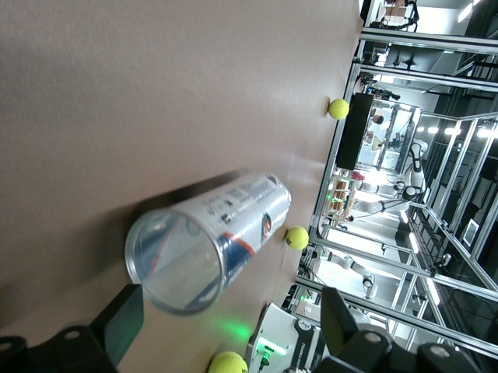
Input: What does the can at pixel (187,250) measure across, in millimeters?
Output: 71 mm
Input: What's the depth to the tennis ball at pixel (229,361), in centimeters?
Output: 47.8 cm
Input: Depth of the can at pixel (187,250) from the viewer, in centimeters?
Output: 22.0 cm
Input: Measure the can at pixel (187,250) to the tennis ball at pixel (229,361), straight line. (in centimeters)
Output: 34.6 cm
